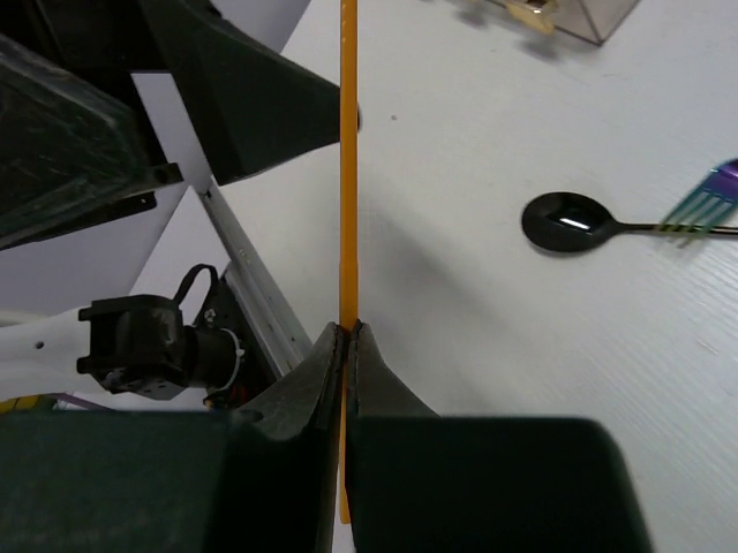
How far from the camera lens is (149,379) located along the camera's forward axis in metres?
0.38

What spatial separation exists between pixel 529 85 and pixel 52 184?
12.82 inches

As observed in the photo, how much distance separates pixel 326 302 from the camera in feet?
1.41

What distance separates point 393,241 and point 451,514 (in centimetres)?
36.2

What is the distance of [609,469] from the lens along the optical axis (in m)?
0.03

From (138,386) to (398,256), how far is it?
24.9cm

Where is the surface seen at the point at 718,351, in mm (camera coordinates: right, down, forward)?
(179, 35, 229)

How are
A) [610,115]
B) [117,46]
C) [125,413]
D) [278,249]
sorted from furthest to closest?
1. [278,249]
2. [610,115]
3. [117,46]
4. [125,413]

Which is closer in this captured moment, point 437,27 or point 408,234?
point 408,234

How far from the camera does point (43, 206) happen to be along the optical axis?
98 mm

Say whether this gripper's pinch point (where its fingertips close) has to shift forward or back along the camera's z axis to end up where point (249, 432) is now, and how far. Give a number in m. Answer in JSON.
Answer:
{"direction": "back", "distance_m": 0.110}

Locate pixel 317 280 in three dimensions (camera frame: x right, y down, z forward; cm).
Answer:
(-5.1, -0.3, 44.4)

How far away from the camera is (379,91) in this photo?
0.44 meters

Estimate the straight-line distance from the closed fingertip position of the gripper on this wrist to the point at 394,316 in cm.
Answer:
22.4

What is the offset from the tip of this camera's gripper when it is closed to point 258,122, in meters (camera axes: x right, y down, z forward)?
(-0.034, -0.075, 0.015)

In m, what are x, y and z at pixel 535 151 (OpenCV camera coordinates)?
(0.118, -0.093, 0.318)

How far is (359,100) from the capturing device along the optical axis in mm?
456

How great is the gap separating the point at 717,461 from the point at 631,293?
0.09 m

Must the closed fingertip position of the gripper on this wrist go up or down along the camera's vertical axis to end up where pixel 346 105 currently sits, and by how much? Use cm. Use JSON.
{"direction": "up", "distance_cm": 7.2}

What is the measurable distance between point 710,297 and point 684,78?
0.13m

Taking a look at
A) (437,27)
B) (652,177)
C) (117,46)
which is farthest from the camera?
(437,27)

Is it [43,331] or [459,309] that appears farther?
[43,331]

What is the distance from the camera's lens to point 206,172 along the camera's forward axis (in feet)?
2.17

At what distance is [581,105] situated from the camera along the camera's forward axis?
0.993 ft

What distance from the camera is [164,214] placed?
678 millimetres

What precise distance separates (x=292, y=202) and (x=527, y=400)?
0.32 m

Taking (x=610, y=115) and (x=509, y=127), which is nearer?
(x=610, y=115)
